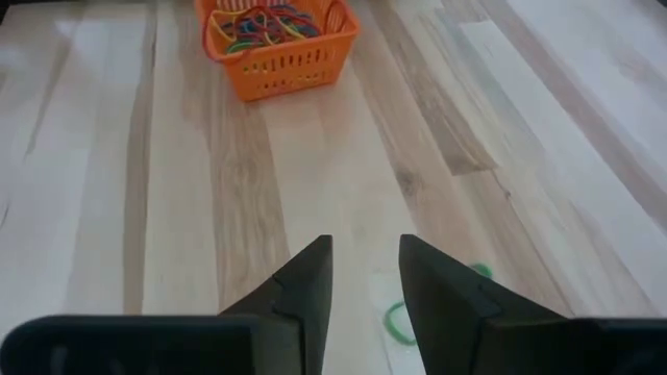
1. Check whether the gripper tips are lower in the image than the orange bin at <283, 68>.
yes
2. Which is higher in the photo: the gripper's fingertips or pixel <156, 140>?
pixel <156, 140>
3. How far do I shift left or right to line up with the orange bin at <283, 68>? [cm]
5.1 centimeters left
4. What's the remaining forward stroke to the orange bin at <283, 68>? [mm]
186 millimeters
